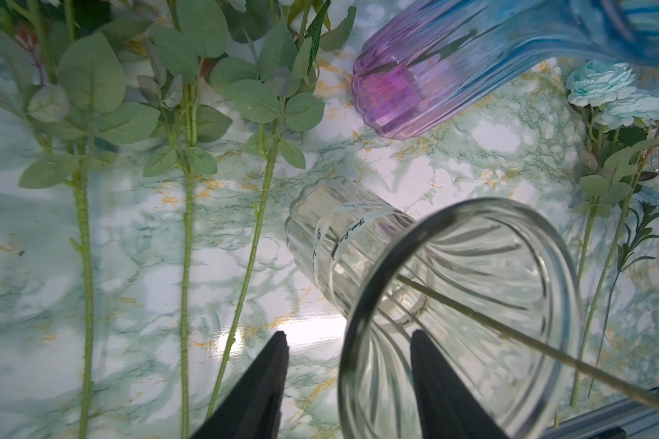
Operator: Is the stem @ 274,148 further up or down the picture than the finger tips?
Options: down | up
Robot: up
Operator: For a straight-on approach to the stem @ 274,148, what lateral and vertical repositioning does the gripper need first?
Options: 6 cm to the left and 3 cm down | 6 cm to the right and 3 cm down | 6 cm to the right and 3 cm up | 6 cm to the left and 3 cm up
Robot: 6 cm to the left and 3 cm up
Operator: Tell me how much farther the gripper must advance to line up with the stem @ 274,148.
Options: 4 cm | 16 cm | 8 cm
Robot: 16 cm
